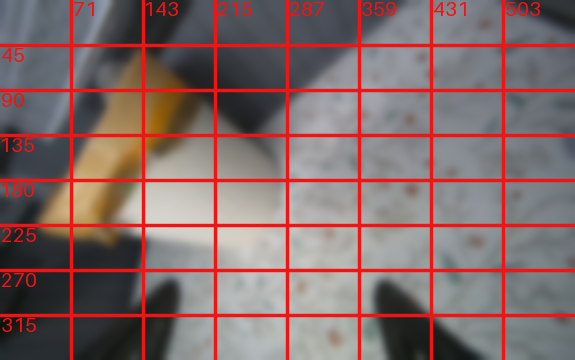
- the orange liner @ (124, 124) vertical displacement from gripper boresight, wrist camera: 37mm up.
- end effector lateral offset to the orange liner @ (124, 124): 159mm to the left.
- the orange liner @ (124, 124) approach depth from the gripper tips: 153mm.
